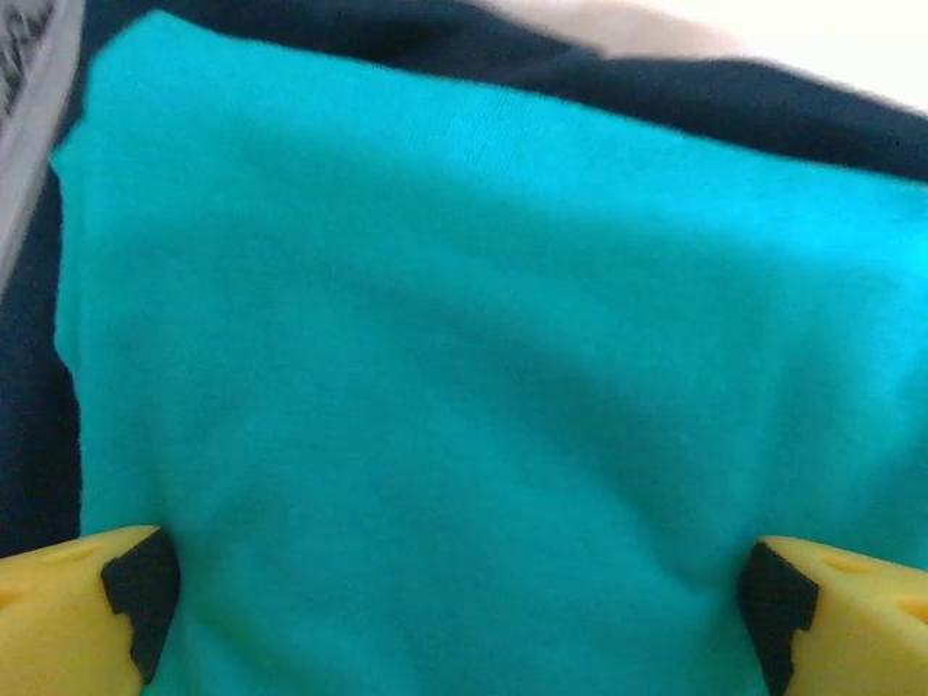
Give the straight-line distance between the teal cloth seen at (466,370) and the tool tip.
About 3.2 cm.

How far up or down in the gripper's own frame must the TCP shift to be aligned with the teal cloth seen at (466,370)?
2.4 cm up.

